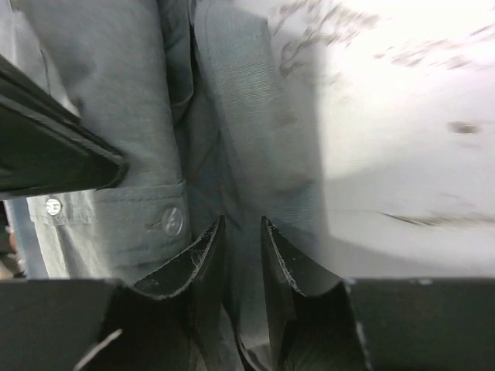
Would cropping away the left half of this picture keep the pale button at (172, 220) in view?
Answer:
No
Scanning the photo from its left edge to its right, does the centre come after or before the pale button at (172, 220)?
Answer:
After
